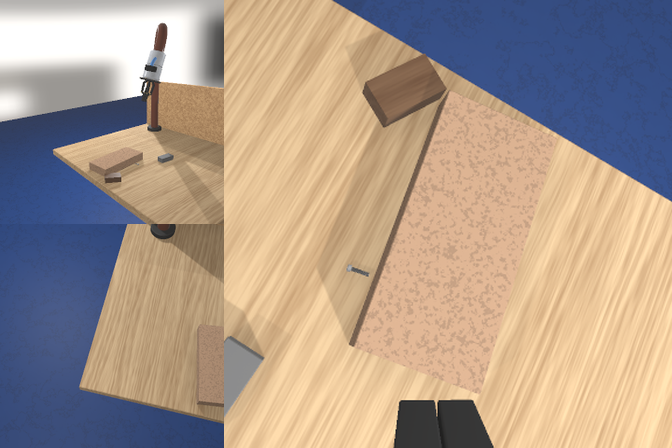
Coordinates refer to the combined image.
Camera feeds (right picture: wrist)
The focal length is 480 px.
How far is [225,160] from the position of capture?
0.393 m

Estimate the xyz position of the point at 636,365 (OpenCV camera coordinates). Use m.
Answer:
(0.175, 0.134, 0.476)

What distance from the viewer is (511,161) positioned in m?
0.435

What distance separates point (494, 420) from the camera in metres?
0.424

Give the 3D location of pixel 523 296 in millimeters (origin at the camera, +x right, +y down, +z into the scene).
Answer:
(68, 67, 454)

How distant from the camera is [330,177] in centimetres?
41.9

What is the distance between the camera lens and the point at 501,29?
1508 mm

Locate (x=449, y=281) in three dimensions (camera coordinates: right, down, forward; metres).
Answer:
(0.001, 0.048, 0.397)

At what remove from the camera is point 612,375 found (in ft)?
1.531

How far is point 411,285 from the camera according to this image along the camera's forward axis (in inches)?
15.21

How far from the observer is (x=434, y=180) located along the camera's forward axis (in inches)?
16.13

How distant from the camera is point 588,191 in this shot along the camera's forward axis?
497 millimetres
